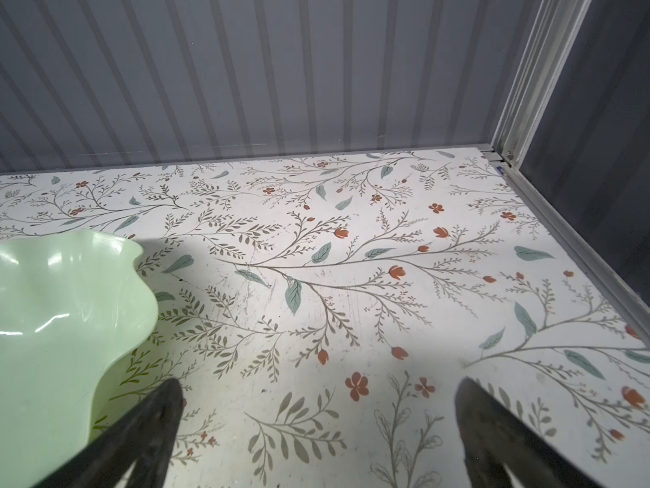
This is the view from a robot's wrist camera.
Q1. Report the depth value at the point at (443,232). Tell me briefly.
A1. I'd estimate 11.6 inches.

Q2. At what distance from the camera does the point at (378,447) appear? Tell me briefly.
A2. 6.6 inches.

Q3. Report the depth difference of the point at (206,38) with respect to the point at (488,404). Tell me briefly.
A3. by 11.2 inches

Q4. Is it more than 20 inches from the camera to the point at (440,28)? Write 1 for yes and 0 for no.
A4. 0

